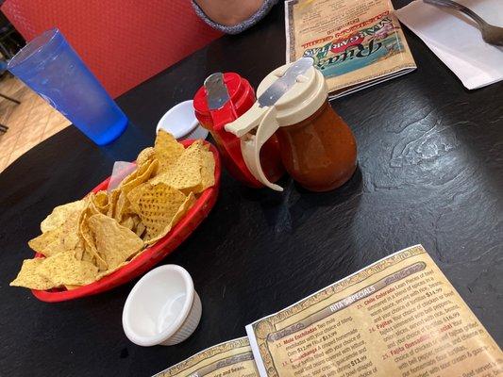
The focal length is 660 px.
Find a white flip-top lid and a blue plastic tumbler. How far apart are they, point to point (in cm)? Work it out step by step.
White flip-top lid: at (277, 115), depth ≈ 55.4 cm
Blue plastic tumbler: at (69, 86), depth ≈ 82.4 cm
Gap in the image plane ≈ 25.7 cm
Depth gap = 82.4 − 55.4 = 27.0 cm
Straight-line distance = √(gap in the image plane² + depth gap²) = √(25.7² + 27.0²) = 37.3 cm
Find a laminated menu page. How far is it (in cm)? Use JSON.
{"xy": [378, 328], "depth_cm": 52.0}
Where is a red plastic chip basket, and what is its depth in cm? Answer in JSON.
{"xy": [146, 254], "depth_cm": 63.3}
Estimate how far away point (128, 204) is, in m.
0.670
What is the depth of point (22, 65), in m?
0.786
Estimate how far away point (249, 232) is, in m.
0.643
